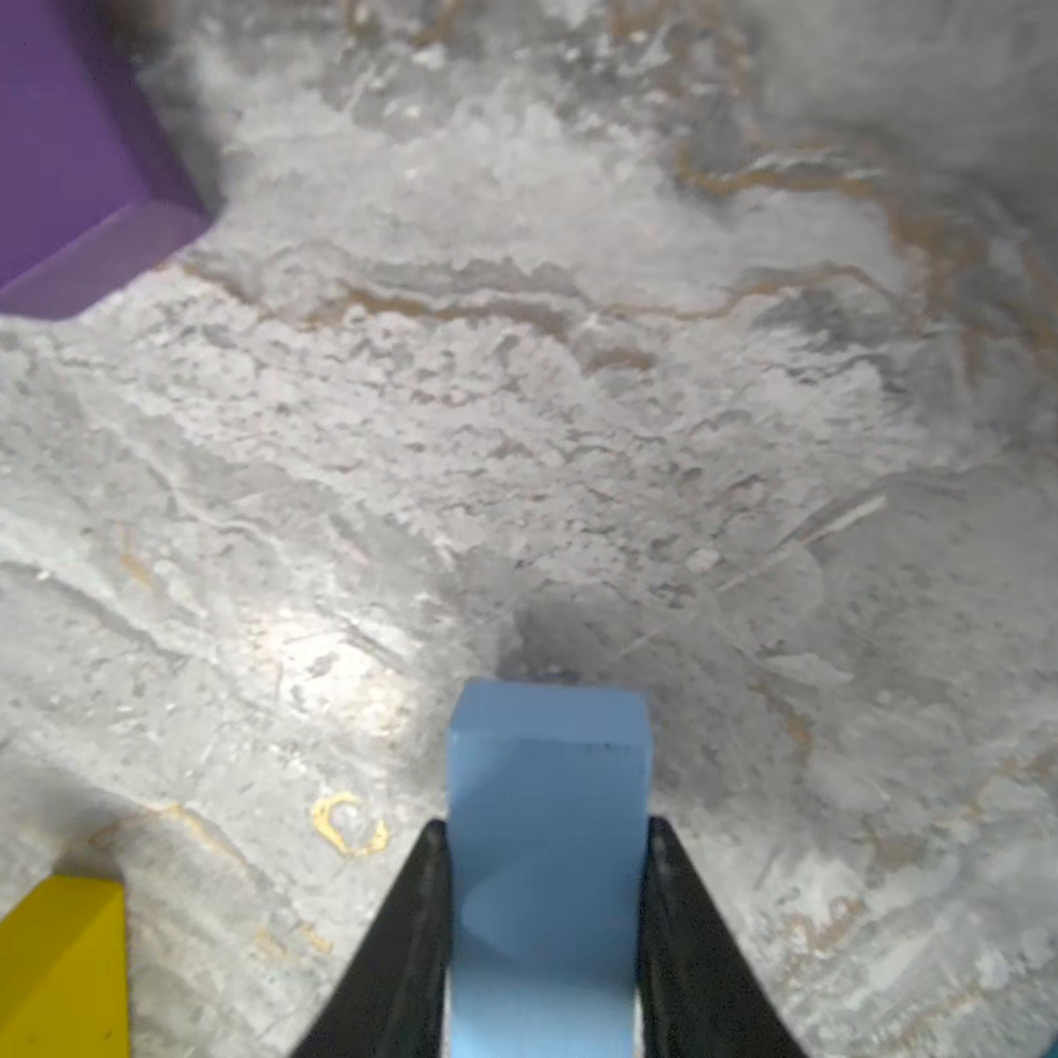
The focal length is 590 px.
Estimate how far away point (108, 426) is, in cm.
9.4
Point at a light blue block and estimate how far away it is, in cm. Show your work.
Location: (550, 751)
Edges: (453, 869), (643, 869)
Size in the image = 643 - 453 = 190 px
True size ≈ 2.7 cm
Depth = focal length · true size / size in the image = 590 · 2.7 / 190 = 8.4 cm
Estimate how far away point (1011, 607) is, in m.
0.10
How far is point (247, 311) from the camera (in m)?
0.09
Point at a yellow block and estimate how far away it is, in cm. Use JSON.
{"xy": [33, 997], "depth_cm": 9.1}
